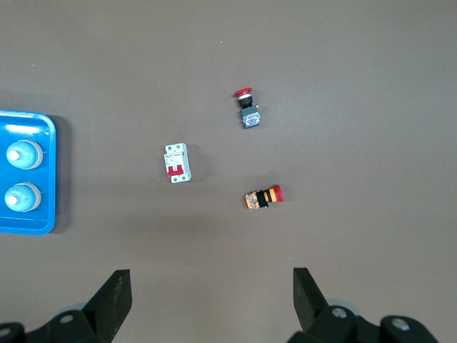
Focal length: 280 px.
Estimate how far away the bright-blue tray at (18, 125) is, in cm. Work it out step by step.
Physical size ≈ 26.3 cm
Edges: (28, 112), (28, 234)
Size in pixels = 234 − 112 = 122 px
Depth = focal length × physical size ÷ size in pixels = 280 × 26.3 ÷ 122 = 60.4 cm
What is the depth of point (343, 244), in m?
0.62
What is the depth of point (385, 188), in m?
0.60
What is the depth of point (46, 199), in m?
0.62
